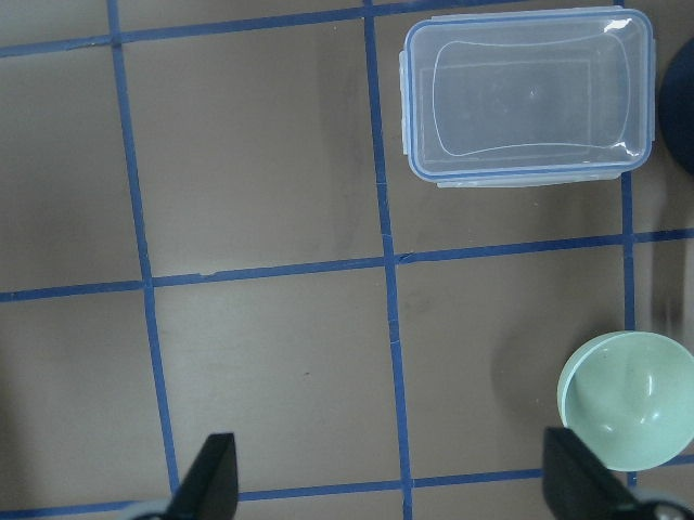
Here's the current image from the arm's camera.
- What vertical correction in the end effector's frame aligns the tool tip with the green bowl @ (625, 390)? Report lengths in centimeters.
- Down: 11.0 cm.
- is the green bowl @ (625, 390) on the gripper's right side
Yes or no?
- Yes.
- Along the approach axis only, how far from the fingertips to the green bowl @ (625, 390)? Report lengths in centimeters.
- 34.5 cm.
